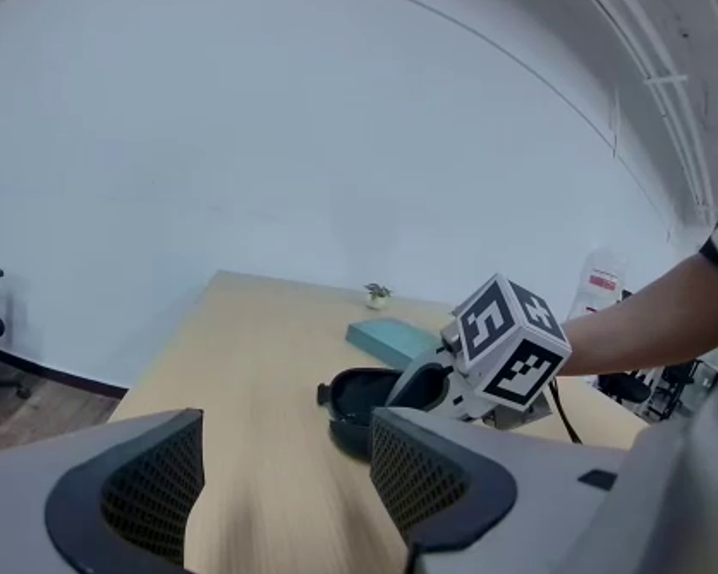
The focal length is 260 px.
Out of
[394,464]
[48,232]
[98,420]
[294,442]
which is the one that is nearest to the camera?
[394,464]

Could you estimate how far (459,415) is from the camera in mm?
228

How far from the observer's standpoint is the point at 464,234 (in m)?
1.23

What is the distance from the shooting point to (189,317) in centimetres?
43.5

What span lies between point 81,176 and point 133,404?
1075 mm

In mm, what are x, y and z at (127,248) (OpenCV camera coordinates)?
(-879, -151, 738)

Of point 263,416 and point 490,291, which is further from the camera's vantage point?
point 263,416

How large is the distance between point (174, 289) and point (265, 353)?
72.3cm

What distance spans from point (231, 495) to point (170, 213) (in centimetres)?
96.2

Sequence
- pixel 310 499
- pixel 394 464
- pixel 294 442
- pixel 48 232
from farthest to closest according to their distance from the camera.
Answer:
pixel 48 232
pixel 294 442
pixel 310 499
pixel 394 464

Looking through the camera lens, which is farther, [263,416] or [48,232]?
[48,232]

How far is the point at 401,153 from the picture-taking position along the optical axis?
1022 millimetres

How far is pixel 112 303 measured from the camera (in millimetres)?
762

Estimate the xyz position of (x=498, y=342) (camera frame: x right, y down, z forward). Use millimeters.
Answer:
(107, 41, 193)

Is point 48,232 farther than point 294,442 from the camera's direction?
Yes

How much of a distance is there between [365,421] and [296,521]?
0.15 metres

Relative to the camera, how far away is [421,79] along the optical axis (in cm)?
97.3

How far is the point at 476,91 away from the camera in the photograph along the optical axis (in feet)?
3.53

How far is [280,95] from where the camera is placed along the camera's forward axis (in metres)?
0.80

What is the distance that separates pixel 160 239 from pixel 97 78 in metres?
0.76

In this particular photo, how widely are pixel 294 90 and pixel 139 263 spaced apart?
0.92m

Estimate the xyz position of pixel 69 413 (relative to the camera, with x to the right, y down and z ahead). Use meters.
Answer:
(-1.274, 0.622, 0.649)

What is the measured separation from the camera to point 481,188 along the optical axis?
47.25 inches
